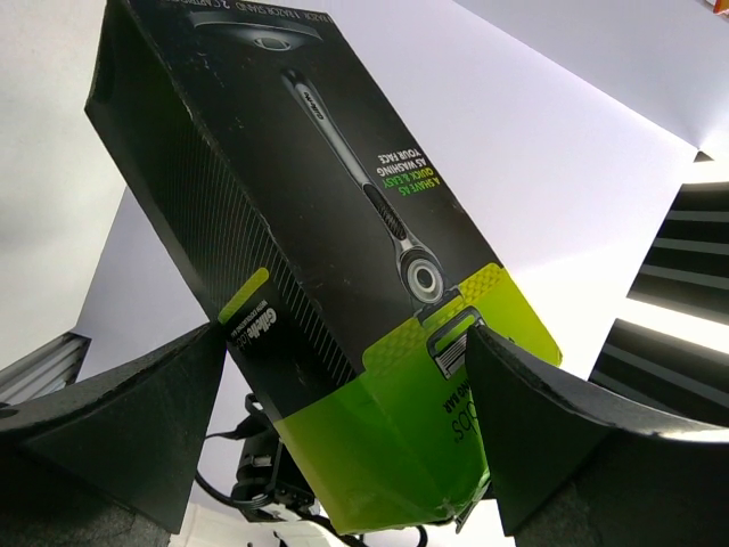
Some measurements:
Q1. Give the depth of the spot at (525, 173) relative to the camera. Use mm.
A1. Around 819 millimetres.

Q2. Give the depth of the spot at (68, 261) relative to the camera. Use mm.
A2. Around 530 millimetres.

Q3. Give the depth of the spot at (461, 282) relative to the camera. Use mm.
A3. Around 157 millimetres.

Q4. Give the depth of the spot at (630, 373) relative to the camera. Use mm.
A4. Around 2095 millimetres.

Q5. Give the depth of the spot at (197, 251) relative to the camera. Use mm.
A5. Around 143 millimetres.

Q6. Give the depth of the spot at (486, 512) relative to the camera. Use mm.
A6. Around 910 millimetres.

